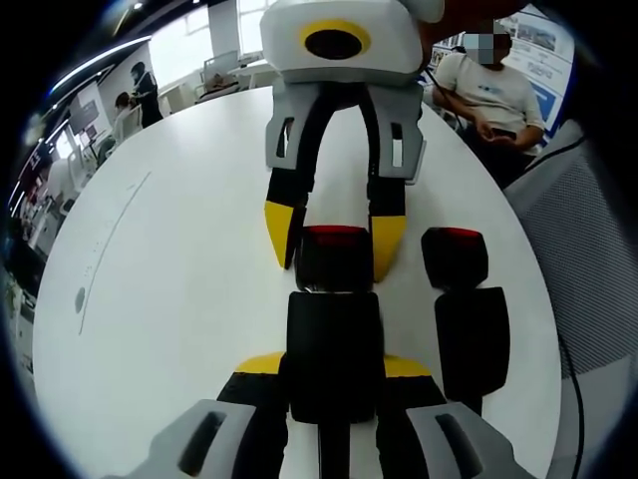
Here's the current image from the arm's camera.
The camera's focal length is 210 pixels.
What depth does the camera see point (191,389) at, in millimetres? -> about 109 mm
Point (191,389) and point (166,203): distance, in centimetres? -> about 22.6 cm
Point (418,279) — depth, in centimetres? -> about 15.6 cm
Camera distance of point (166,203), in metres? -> about 0.209 m
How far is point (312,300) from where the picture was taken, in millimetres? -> about 116 mm
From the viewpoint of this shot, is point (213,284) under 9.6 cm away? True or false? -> false
